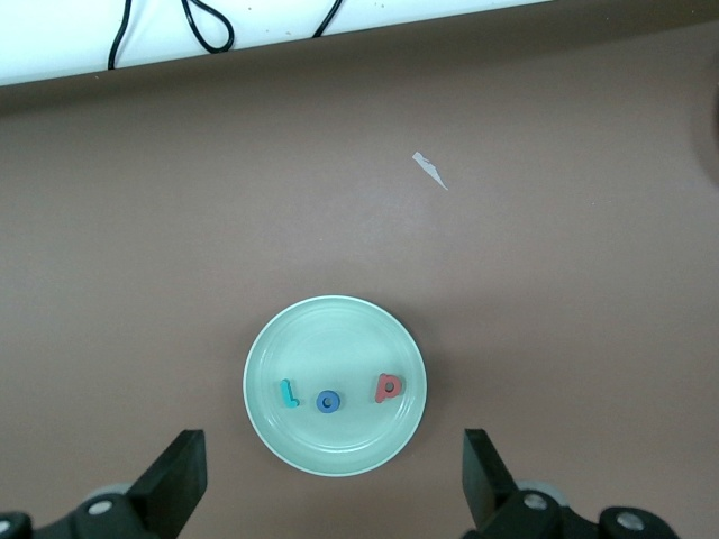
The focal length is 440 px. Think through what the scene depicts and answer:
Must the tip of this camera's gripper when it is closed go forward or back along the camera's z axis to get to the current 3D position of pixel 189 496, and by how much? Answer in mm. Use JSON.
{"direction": "back", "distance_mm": 29}

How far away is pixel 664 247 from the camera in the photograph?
476 millimetres

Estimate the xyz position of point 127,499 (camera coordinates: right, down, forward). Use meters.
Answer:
(-0.060, 0.057, 0.110)

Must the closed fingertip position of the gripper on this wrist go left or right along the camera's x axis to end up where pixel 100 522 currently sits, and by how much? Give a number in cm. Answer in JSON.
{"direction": "left", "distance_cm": 4.9}

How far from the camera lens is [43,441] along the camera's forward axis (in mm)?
506

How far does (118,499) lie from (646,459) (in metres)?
0.556

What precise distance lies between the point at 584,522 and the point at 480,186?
414 millimetres

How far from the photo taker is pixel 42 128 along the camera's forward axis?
0.494 metres

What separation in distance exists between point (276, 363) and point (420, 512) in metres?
0.237

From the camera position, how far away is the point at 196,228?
49.2cm

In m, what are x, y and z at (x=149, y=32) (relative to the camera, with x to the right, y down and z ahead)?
(-0.238, -0.271, 0.482)

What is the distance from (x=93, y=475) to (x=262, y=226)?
1.162 feet

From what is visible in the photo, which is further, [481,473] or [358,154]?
[358,154]

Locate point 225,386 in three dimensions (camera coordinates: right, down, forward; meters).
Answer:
(-0.158, 0.129, 0.497)

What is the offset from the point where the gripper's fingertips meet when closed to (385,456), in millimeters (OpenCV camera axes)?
(35, 135, 306)

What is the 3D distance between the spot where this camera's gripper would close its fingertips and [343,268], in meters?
0.331

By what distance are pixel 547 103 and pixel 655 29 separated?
5.45 inches

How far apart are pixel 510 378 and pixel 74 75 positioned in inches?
23.77

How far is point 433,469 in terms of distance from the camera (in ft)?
1.615

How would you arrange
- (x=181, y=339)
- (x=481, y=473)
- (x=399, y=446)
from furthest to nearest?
(x=181, y=339)
(x=399, y=446)
(x=481, y=473)

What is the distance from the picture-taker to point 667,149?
0.472 m

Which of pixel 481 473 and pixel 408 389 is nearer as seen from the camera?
pixel 481 473

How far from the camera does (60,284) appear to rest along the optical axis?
0.499 m

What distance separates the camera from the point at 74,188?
0.495 m

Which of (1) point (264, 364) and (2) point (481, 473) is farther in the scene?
(1) point (264, 364)

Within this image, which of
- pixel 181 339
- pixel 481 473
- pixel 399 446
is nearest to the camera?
pixel 481 473

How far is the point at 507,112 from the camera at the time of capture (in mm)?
476
